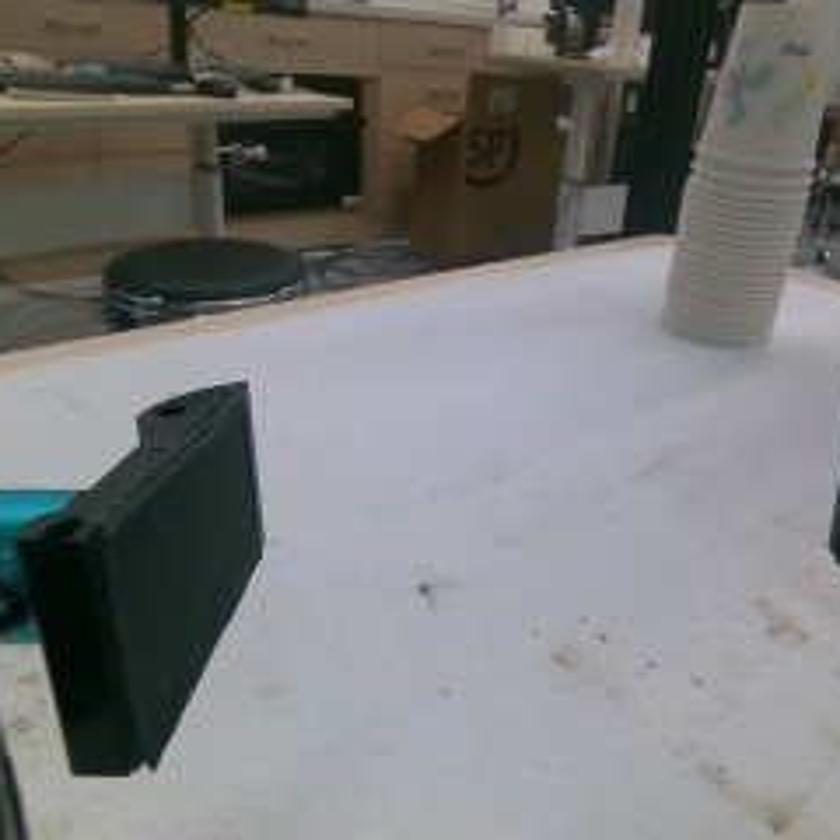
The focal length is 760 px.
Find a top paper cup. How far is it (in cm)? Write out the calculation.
Pixel: (764, 113)
Opposite edges: (722, 71), (825, 91)
Apparent span = √((825 − 722)² + (91 − 71)²) = 105 px
Physical span ≈ 5.7 cm
Depth = focal length × physical span / apparent span = 760 × 5.7 / 105 = 41.3 cm
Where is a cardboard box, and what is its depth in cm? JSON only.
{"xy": [491, 148], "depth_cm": 256.7}
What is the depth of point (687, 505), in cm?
30.9
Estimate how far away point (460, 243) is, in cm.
265.5
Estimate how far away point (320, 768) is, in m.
0.188
